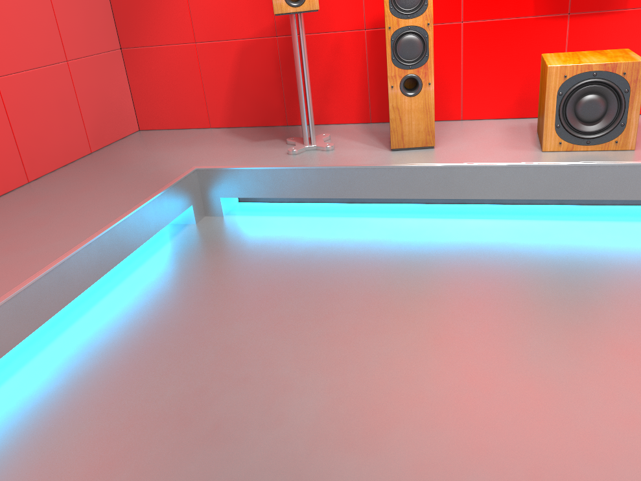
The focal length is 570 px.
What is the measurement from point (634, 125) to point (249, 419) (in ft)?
6.30

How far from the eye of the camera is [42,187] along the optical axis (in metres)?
2.71

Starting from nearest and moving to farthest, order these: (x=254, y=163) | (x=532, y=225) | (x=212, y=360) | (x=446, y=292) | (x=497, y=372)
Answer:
(x=497, y=372) < (x=212, y=360) < (x=446, y=292) < (x=532, y=225) < (x=254, y=163)

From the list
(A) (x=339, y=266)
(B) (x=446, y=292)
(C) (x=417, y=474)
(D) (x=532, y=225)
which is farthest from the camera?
(D) (x=532, y=225)

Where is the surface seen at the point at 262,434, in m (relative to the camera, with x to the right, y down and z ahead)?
(-0.14, 0.48, 1.43)

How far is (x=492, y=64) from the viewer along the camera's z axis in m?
2.94

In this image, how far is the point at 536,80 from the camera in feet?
9.58

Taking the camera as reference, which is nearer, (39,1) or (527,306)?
(527,306)

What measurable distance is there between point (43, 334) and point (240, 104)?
1887 millimetres

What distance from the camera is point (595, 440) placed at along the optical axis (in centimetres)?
131

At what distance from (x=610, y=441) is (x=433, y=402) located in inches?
16.0

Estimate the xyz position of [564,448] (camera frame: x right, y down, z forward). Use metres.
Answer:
(0.55, 0.47, 1.30)

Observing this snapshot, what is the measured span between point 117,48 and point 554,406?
3.10 meters

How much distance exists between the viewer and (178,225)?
109 inches

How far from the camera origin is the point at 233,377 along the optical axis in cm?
165

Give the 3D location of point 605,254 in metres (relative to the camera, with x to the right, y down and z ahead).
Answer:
(1.05, 0.05, 2.11)

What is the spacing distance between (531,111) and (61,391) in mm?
2528

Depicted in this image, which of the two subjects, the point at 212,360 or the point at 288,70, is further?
the point at 288,70

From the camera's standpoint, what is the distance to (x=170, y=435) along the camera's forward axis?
1.46 meters

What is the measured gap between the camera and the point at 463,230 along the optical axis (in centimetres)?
241

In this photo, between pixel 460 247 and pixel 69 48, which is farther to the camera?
pixel 69 48

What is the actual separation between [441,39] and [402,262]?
139cm

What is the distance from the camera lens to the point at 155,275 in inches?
90.8
